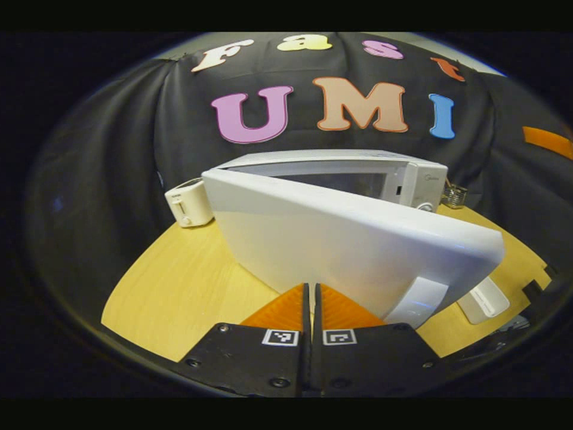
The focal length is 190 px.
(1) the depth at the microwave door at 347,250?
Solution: 12.6 centimetres.
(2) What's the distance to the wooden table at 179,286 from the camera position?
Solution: 32.4 centimetres.
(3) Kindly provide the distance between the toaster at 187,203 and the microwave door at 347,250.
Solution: 52.9 centimetres.
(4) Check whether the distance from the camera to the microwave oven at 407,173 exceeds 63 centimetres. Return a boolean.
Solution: False
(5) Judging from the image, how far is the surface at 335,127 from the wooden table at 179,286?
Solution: 67.7 centimetres.
